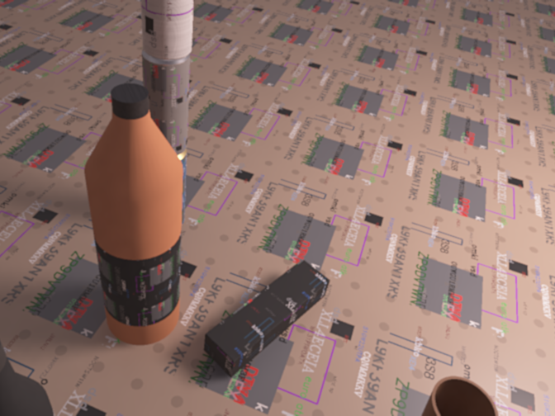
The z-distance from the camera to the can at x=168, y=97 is 56 centimetres.
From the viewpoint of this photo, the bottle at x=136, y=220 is 43 centimetres away.
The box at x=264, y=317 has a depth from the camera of 59 centimetres.
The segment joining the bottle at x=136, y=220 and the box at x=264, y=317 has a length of 22 centimetres.
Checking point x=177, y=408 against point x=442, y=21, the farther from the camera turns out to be point x=442, y=21.
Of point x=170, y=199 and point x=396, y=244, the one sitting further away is point x=396, y=244.
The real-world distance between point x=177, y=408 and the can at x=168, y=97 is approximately 34 centimetres.
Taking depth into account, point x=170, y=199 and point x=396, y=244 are 43 centimetres apart.
